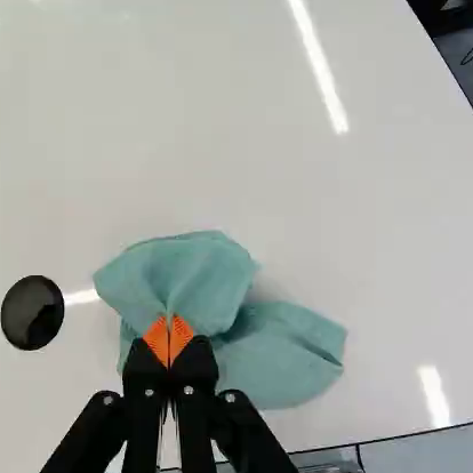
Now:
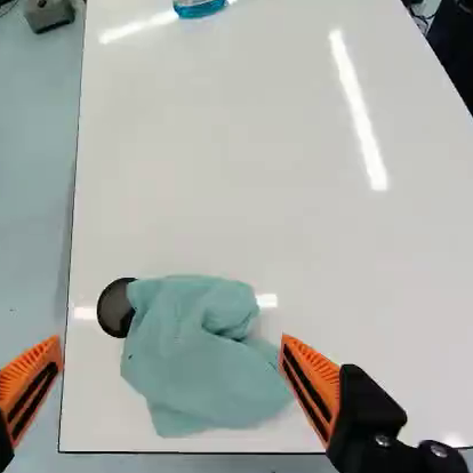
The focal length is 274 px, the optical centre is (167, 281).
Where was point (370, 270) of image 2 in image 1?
[308, 228]
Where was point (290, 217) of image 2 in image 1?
[212, 174]
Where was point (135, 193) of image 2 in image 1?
[29, 168]
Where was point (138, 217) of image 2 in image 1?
[36, 198]
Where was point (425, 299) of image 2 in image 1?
[372, 256]
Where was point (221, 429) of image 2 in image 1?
hidden
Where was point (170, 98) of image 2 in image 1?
[60, 41]
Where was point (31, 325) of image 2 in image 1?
out of view
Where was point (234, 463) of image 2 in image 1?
hidden
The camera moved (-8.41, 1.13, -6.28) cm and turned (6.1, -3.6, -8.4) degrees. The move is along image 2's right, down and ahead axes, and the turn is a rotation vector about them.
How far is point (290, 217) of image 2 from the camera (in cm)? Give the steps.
Same point in image 1: (212, 174)
Lens distortion: small
With the camera's turn undone = (212, 174) rotated by (-6.1, 3.6, 8.4) degrees = (241, 214)
Parallax in x = 241 − 290 = -49 px
Pixels from centre = 241 − 167 = 74 px
Depth = (focal length × move right − pixels from centre × move ahead) ÷ parallax = (274 × (-8.41) − 74 × (-6.28)) ÷ (-49) = (-2304.34 − (-464.72)) ÷ (-49) = -1839.62 ÷ (-49) = 37.5 cm
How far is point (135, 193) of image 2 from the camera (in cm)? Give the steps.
Same point in image 1: (29, 168)
Lens distortion: small
With the camera's turn undone = (29, 168) rotated by (-6.1, 3.6, 8.4) degrees = (69, 187)
Parallax in x = 69 − 135 = -66 px
Pixels from centre = 69 − 167 = -98 px
Depth = (focal length × move right − pixels from centre × move ahead) ÷ parallax = (274 × (-8.41) − (-98) × (-6.28)) ÷ (-66) = (-2304.34 − 615.44) ÷ (-66) = -2919.78 ÷ (-66) = 44.2 cm
